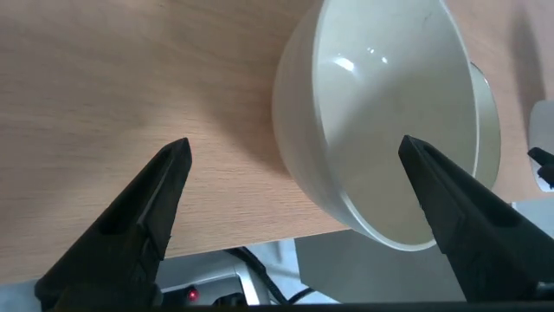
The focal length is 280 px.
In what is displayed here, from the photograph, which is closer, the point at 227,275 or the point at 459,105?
the point at 459,105

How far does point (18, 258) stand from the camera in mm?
107

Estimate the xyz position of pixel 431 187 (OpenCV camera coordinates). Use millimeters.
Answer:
(55, 10, 100)

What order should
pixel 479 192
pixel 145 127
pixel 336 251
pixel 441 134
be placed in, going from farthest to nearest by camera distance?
pixel 336 251
pixel 441 134
pixel 145 127
pixel 479 192

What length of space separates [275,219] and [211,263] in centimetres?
60.5

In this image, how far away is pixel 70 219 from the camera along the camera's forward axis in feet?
0.381

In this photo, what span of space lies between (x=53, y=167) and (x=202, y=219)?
0.226 feet

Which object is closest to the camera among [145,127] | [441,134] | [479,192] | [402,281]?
[479,192]

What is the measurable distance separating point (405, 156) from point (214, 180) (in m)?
0.094

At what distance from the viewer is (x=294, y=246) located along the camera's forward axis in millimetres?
1037

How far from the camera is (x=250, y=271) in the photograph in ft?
2.508

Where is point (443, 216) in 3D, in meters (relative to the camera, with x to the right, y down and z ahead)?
(0.056, 0.019, 0.094)

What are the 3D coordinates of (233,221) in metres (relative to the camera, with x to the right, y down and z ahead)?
(-0.024, 0.034, 0.158)

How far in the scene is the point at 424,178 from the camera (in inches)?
4.12

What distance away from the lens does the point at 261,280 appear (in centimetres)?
78.9

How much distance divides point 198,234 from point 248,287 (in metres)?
0.676

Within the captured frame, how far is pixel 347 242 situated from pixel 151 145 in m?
0.721

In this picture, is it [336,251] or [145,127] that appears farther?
[336,251]

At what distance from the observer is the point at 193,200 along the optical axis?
146 millimetres

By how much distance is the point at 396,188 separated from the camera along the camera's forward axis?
0.575ft

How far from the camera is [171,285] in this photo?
0.645 meters

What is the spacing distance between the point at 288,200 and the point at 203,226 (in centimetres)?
5.6

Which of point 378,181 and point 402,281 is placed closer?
point 378,181
